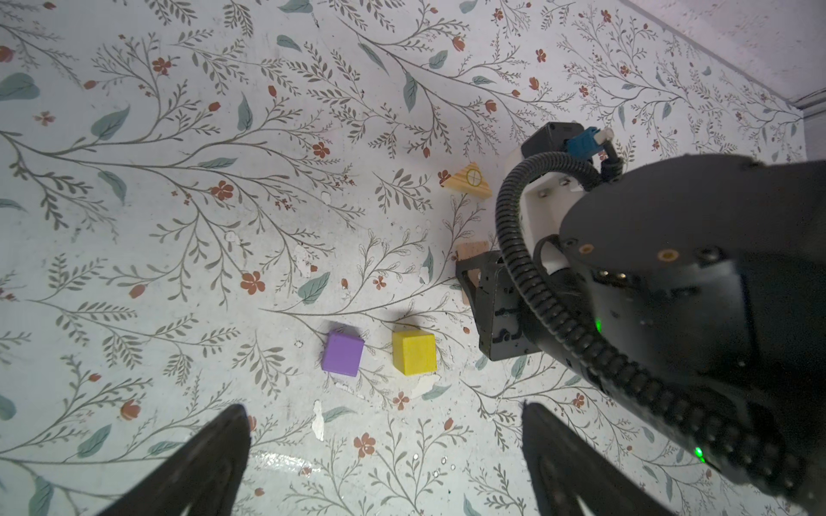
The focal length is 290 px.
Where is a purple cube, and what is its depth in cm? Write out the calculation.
Pixel: (342, 353)
Endpoints: (325, 350), (360, 358)
Size in pixels = √((360 - 325)² + (358 - 350)²) = 36 px
Actual size ≈ 3.0 cm
Depth = focal length · actual size / size in pixels = 290 · 3.0 / 36 = 24.2 cm
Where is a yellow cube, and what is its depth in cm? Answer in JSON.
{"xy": [414, 345], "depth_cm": 24.8}
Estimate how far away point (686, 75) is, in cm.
44.9
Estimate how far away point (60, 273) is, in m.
0.207
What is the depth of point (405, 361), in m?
0.244
